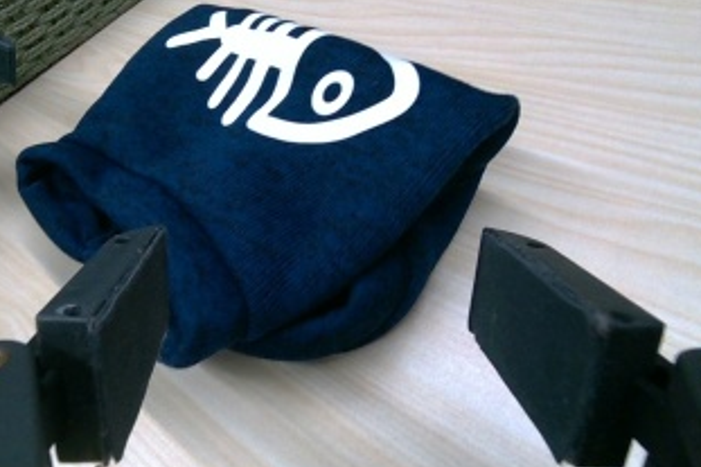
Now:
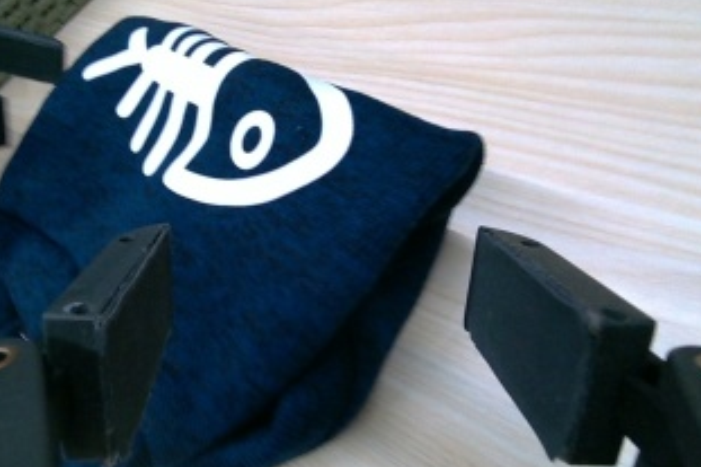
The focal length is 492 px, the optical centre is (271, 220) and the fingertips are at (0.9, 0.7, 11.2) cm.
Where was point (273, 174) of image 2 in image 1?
[352, 117]
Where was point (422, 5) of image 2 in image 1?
[453, 22]
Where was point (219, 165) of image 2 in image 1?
[301, 112]
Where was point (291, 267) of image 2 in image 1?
[369, 182]
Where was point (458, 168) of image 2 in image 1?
[504, 116]
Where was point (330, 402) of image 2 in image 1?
[391, 293]
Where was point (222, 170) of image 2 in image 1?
[303, 116]
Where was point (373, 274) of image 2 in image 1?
[437, 186]
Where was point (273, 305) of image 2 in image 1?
[353, 211]
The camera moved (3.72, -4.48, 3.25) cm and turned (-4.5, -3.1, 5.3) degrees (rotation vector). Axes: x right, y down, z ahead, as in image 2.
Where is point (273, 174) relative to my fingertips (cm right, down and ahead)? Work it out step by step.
Same point in image 1: (352, 117)
Lens distortion: small
Corrected for the turn = (352, 117) rotated by (4.5, 3.1, -5.3) degrees = (370, 66)
Parallax in y = 66 − 174 = -108 px
Pixels from centre = 66 − 220 = -154 px
Depth = (focal length × move down − pixels from centre × move ahead) / parallax = (492 × (-4.48) − (-154) × 3.25) / (-108) = (-2204.16 − (-500.5)) / (-108) = -1703.66 / (-108) = 15.8 cm
Right of the camera = (x − centre x) × depth / focal length = (273 − 271) × 15.8 / 492 = 0.1 cm
Down from the camera = (y − centre y) × depth / focal length = (174 − 220) × 15.8 / 492 = -1.5 cm
From the fingertips = (right, down, depth) − fingertips = (0.1, -1.5, 15.8) − (0.9, 0.7, 11.2) = (-0.8, -2.2, 4.6) cm
Between the fingers? no
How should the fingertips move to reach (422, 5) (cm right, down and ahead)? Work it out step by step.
Same point in image 1: (453, 22)
Lens distortion: small
Corrected for the turn = (453, 22) rotated by (4.5, 3.1, -5.3) degrees = (469, -48)
Parallax in y = -48 − 5 = -53 px
Pixels from centre = -48 − 220 = -268 px
Depth = (focal length × move down − pixels from centre × move ahead) / parallax = (492 × (-4.48) − (-268) × 3.25) / (-53) = (-2204.16 − (-871)) / (-53) = -1333.16 / (-53) = 25.2 cm
Right of the camera = (x − centre x) × depth / focal length = (422 − 271) × 25.2 / 492 = 7.7 cm
Down from the camera = (y − centre y) × depth / focal length = (5 − 220) × 25.2 / 492 = -11.0 cm
From the fingertips = (right, down, depth) − fingertips = (7.7, -11.0, 25.2) − (0.9, 0.7, 11.2) = (6.8, -11.7, 14.0) cm
Between the fingers? no
